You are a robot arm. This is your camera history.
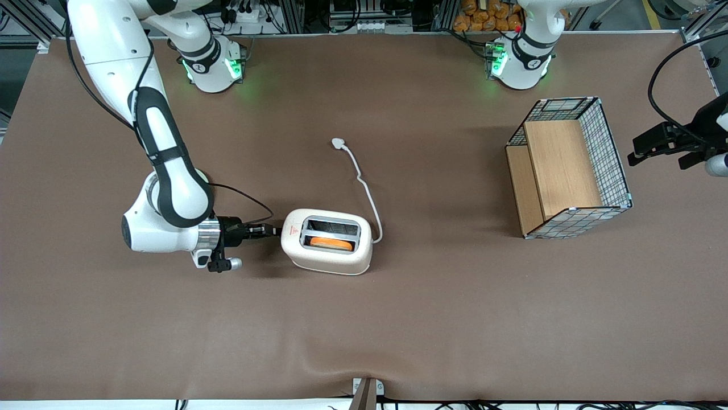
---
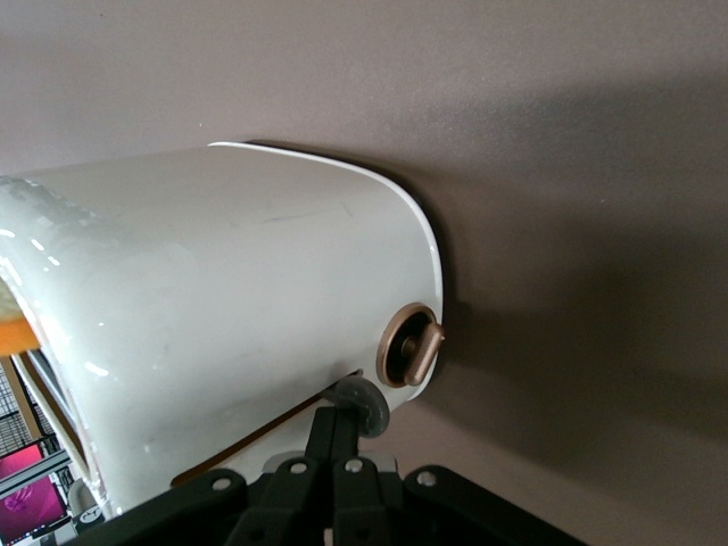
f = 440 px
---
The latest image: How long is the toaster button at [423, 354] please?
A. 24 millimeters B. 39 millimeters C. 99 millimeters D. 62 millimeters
B
